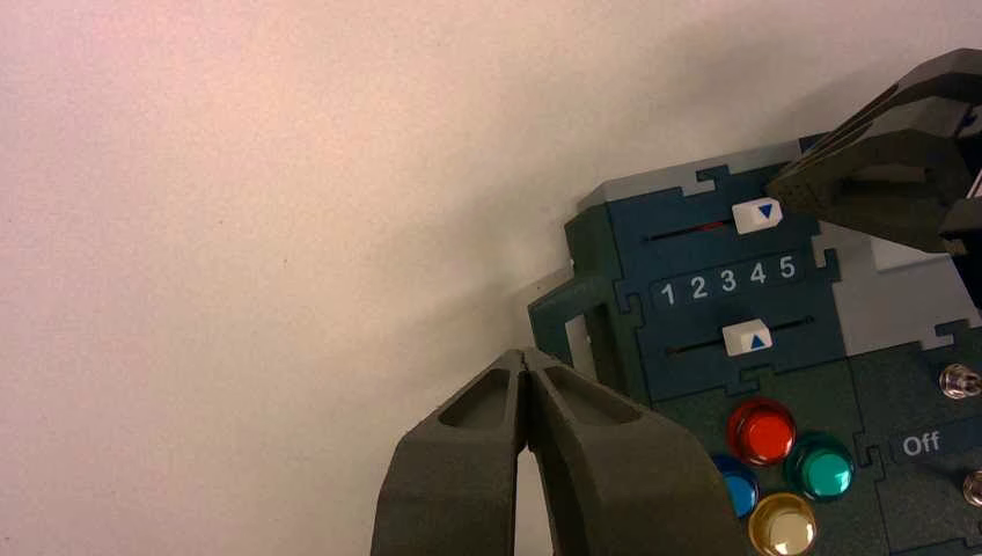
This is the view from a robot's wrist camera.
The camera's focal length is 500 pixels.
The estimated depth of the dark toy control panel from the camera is 242 millimeters.
